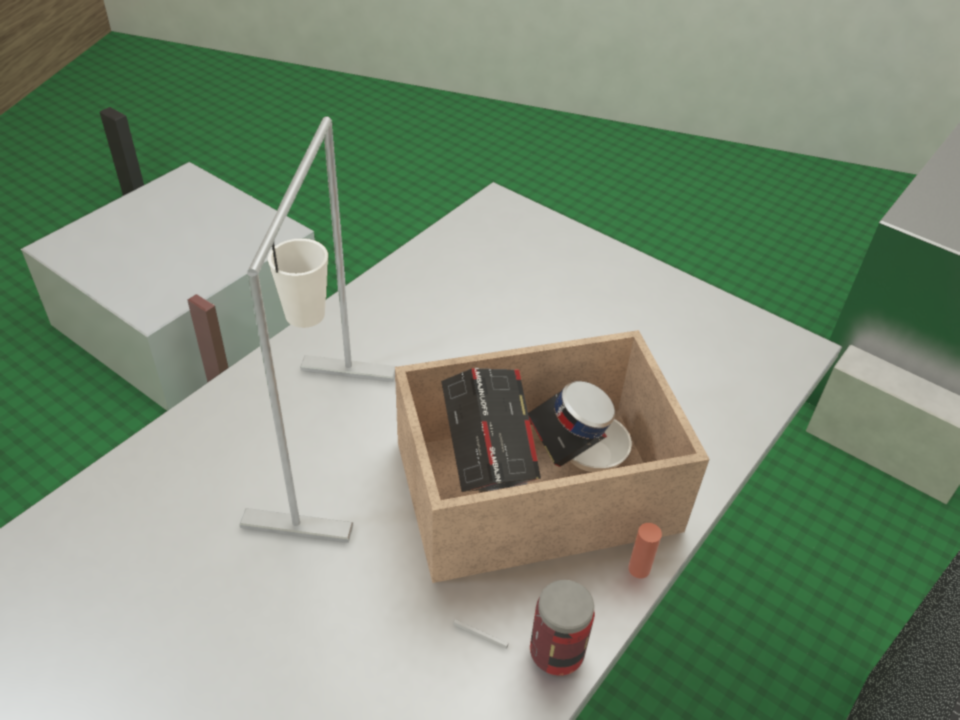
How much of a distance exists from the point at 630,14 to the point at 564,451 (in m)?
2.644

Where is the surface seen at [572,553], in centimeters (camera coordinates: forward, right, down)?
(130.4, 13.2, 27.7)

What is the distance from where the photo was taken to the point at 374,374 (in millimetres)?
1530

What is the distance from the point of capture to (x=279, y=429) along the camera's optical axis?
1160 mm

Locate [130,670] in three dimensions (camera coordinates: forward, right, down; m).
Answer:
(1.158, -0.444, 0.395)

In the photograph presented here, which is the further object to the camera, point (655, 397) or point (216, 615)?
point (655, 397)

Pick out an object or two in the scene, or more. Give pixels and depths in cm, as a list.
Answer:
- cup [301,287]: 108.8 cm
- box [490,429]: 119.8 cm

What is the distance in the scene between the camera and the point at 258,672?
3.817 feet

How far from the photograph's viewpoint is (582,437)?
135.2cm

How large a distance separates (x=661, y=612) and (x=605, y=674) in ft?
3.467

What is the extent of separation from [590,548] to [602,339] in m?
0.312

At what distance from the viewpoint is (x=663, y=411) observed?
4.332ft

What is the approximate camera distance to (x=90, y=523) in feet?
4.306

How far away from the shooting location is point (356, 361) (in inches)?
61.02

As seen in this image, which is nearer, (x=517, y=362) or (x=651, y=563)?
(x=651, y=563)

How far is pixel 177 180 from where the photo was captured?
2874 mm

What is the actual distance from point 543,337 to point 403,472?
38.8cm

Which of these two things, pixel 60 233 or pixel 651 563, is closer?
pixel 651 563
